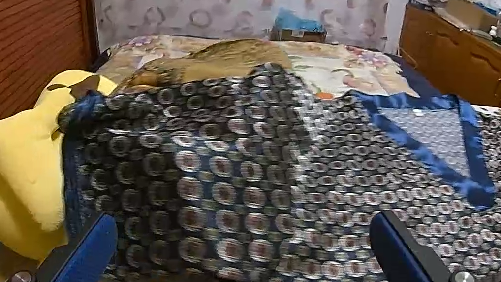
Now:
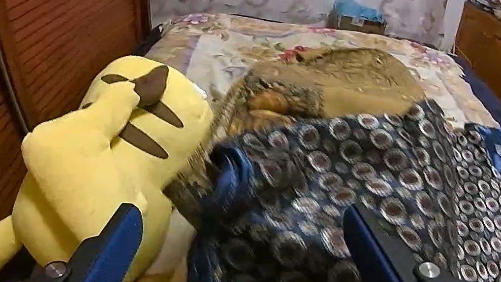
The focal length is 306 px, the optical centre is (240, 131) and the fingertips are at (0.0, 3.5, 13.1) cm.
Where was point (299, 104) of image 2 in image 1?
[165, 78]
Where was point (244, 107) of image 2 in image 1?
[128, 84]
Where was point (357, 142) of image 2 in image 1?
[200, 96]
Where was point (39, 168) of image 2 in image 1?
out of view
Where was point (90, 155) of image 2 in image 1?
[34, 142]
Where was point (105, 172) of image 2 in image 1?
[46, 154]
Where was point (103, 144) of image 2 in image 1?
[45, 134]
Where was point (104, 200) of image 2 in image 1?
[44, 174]
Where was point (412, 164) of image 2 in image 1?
[237, 104]
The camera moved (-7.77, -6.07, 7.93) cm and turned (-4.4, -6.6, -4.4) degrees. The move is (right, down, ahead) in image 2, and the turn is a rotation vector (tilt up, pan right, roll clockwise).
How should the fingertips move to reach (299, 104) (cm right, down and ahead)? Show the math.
In image 1: (165, 78)
Lens distortion: small
With the camera's turn undone = (165, 78) rotated by (4.4, 6.6, 4.4) degrees = (206, 51)
Disparity in x = 206 - 299 = -93 px
Pixels from centre = 206 - 240 = -34 px
Depth = (focal length * move right - pixels from centre * move ahead) / disparity = (306 * (-7.77) - (-34) * 7.93) / (-93) = (-2377.62 - (-269.62)) / (-93) = -2108 / (-93) = 22.7 cm
Right of the camera: about 4.5 cm
Down from the camera: about -2.1 cm
From the fingertips = (right, down, depth) - fingertips = (4.5, -2.1, 22.7) - (0.0, 3.5, 13.1) = (4.5, -5.6, 9.6) cm
Between the fingers? no
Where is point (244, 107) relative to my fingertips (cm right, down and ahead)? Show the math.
In image 1: (128, 84)
Lens distortion: too large to triangulate
Estimated depth: about 22.5 cm
Right of the camera = (x - centre x) * depth / focal length = (244 - 240) * 22.5 / 306 = 0.3 cm
Down from the camera = (y - centre y) * depth / focal length = (107 - 131) * 22.5 / 306 = -1.8 cm
From the fingertips = (right, down, depth) - fingertips = (0.3, -1.8, 22.5) - (0.0, 3.5, 13.1) = (0.3, -5.3, 9.4) cm
Between the fingers? no
